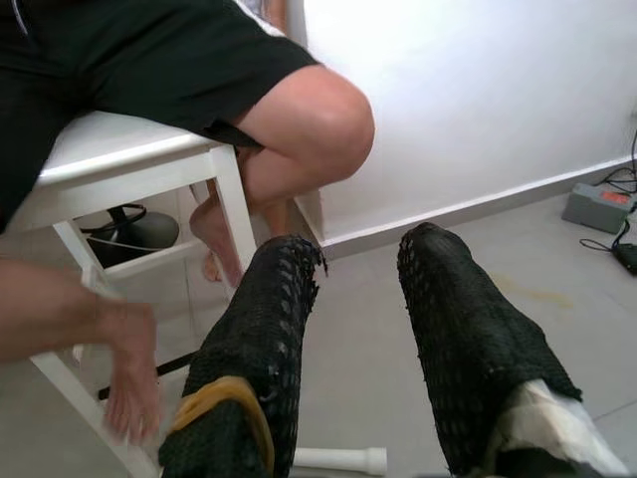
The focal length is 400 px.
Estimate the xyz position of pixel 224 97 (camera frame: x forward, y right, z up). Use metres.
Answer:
(0.494, -0.113, 0.164)

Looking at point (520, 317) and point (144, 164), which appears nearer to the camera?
point (520, 317)

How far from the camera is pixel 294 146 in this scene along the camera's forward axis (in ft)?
1.607

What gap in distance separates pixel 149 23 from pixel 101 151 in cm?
16.8

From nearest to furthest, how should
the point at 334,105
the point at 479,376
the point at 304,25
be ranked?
1. the point at 479,376
2. the point at 334,105
3. the point at 304,25

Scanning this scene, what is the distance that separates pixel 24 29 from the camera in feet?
1.507

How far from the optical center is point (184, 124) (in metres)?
0.481

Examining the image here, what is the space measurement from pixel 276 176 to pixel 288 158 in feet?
0.115

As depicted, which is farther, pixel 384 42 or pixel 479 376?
pixel 384 42

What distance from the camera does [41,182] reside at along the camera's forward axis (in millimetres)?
425

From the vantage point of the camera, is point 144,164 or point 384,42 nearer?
point 144,164

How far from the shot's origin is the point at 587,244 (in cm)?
121.4

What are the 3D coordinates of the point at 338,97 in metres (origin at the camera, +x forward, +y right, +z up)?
(0.461, 0.025, 0.153)

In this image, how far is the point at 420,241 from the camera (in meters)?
0.091

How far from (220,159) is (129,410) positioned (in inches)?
14.96

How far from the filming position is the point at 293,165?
514 millimetres

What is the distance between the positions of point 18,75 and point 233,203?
28.5 centimetres

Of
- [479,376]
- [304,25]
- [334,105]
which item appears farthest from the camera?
[304,25]

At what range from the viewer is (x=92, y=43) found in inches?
19.18

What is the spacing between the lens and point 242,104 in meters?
0.490

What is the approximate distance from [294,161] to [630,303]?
101.6 centimetres

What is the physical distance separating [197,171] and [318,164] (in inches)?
5.95

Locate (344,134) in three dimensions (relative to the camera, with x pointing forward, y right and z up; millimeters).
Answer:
(461, 32, 110)
